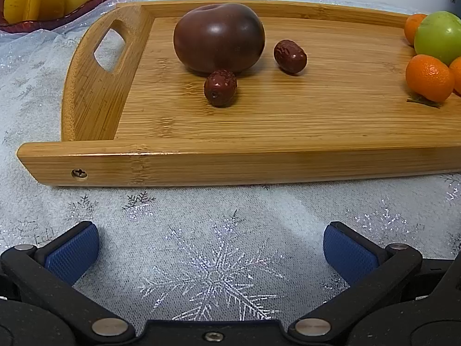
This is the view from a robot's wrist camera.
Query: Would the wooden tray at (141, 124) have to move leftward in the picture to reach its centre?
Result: no
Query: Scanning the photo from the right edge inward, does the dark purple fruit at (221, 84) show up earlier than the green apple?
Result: no
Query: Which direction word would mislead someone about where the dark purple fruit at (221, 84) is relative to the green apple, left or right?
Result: right
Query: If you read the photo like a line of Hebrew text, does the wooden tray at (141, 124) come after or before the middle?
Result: after
